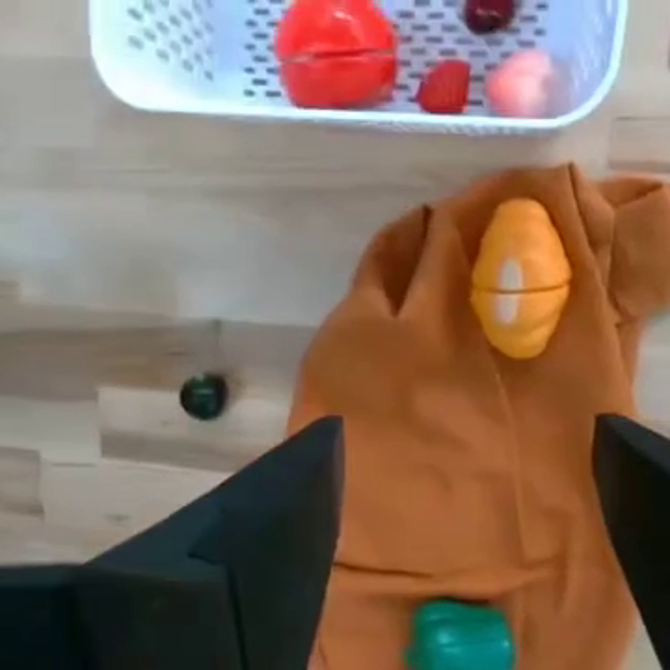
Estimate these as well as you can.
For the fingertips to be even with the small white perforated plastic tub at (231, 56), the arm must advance 23.2 cm.
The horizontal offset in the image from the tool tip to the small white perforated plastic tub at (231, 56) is 10.5 cm left.
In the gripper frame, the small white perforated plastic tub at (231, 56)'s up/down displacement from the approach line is 8.0 cm up.
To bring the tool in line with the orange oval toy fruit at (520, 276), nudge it right.
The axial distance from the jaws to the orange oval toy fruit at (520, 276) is 15.8 cm.
